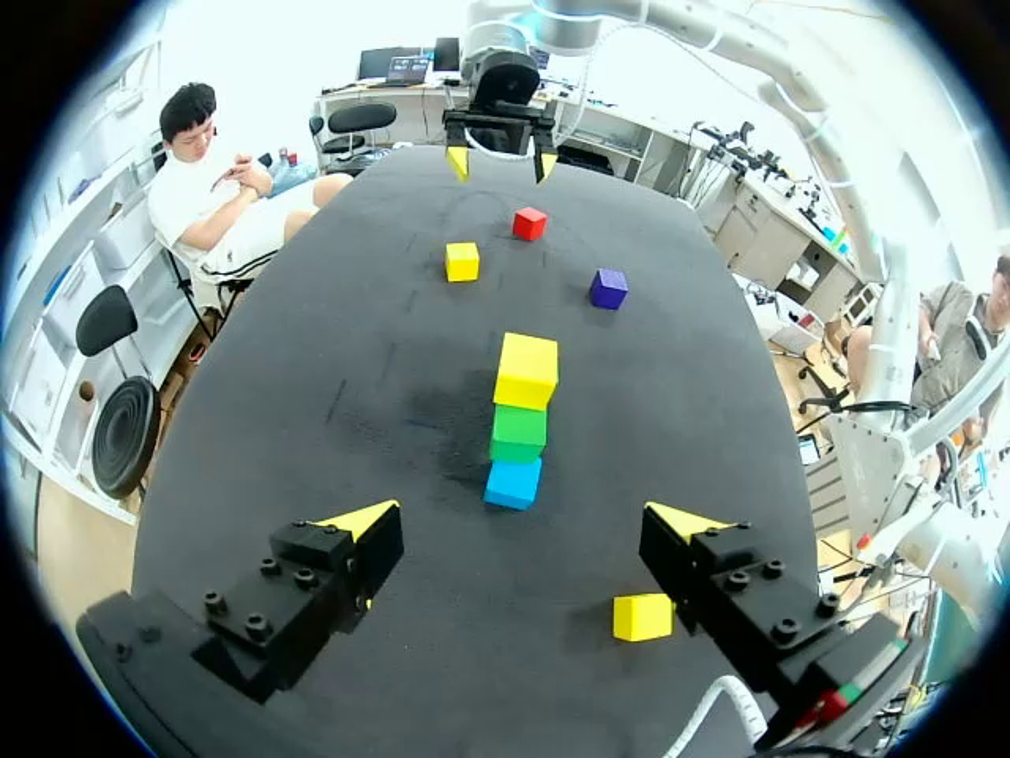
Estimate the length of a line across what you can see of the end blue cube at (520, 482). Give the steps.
Actual size ≈ 3.1 cm
Edges: (489, 476), (537, 486)
Apparent size = sqrt((537 - 489)^2 + (486 - 476)^2) = 49 px
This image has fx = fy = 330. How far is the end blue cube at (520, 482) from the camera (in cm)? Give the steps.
Depth = focal length * actual size / apparent size = 330 * 3.1 / 49 = 20.9 cm
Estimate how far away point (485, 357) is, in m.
0.286
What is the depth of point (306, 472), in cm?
20.2
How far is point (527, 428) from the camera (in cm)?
19.0
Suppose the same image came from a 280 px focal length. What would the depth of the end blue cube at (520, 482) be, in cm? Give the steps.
Depth = focal length * actual size / apparent size = 280 * 3.1 / 49 = 17.7 cm
